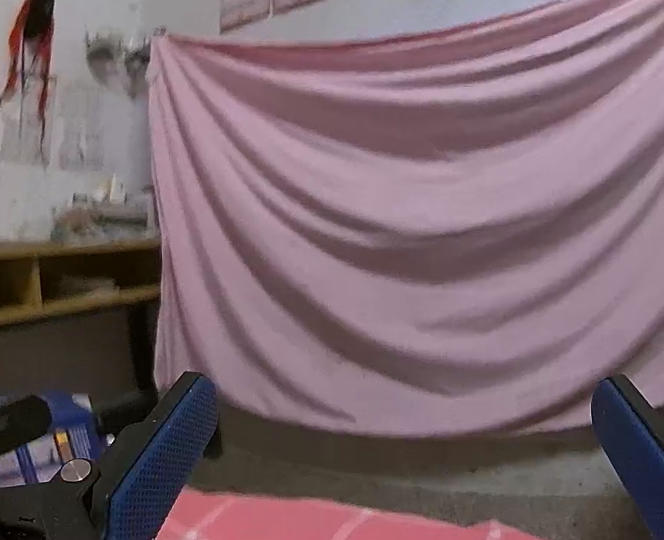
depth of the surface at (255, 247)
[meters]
Depth: 1.115 meters.
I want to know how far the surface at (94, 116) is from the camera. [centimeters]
That's 130.6 centimeters.
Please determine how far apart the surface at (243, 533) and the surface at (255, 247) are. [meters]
About 0.866 meters, straight-line.
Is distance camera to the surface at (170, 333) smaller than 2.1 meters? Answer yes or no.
Yes
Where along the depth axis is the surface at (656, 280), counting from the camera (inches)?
Its depth is about 29.3 inches.
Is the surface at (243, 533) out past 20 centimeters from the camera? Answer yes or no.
Yes
